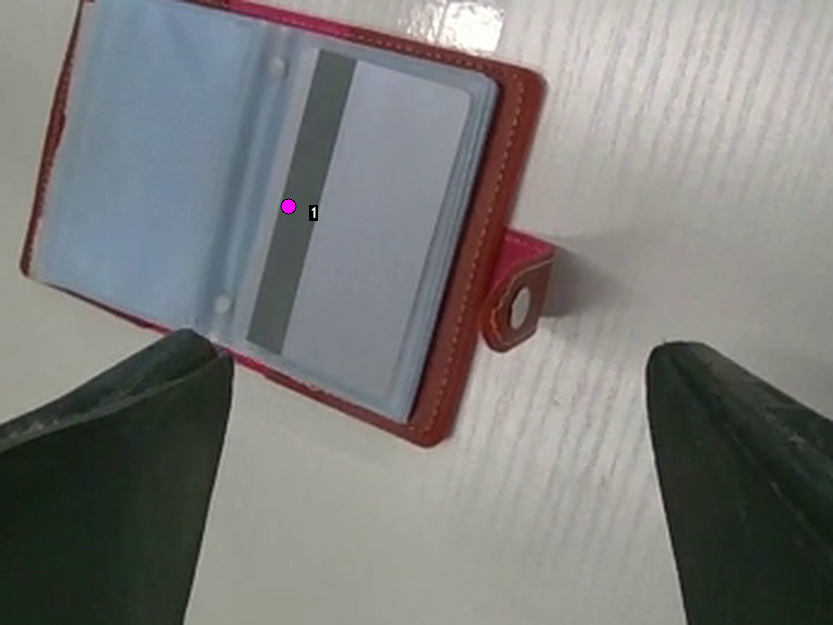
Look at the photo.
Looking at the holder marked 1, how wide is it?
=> approx. 4.0 inches
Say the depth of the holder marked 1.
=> approx. 10.5 inches
